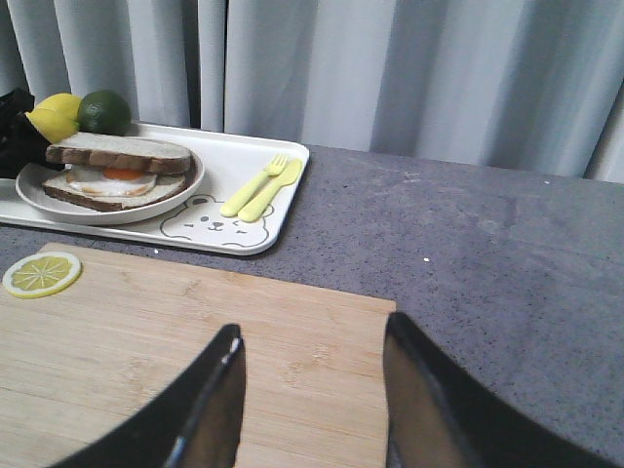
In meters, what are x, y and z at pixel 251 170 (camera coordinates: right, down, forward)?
(-0.075, -0.069, 0.625)

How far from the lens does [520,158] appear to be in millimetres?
733

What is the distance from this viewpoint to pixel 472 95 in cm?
66.7

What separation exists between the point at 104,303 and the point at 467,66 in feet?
1.77

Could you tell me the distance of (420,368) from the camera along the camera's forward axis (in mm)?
87

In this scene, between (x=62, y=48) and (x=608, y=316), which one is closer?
(x=608, y=316)

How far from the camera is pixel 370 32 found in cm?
64.0

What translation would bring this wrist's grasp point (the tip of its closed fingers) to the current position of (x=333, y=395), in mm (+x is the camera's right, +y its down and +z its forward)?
(14, 85, 209)

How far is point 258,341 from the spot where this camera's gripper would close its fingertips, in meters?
0.26

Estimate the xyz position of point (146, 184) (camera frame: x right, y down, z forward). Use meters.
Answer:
(-0.177, -0.041, 0.525)

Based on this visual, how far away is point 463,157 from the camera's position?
71.4 centimetres

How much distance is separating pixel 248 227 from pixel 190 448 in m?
0.45

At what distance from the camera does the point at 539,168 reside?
72.6 cm

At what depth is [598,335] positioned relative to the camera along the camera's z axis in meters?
0.41

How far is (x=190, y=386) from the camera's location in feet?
0.27

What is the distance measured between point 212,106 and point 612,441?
0.62m

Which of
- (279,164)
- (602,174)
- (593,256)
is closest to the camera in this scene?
(593,256)

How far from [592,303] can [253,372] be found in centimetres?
32.1

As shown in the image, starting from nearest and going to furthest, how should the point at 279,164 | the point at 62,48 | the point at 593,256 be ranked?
the point at 593,256, the point at 279,164, the point at 62,48

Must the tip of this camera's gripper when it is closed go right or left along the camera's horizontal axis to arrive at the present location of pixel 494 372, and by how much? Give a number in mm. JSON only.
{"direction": "right", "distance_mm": 140}

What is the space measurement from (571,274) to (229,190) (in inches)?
14.97

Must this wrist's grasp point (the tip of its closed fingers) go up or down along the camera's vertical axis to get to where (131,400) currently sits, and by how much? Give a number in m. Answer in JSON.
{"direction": "down", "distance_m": 0.084}

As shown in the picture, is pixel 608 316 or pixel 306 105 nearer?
pixel 608 316

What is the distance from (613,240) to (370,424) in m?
0.39

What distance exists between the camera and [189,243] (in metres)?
0.47

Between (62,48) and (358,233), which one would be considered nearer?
(358,233)

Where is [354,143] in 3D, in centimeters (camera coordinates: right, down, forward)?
(6.9, -12.0, 73.0)
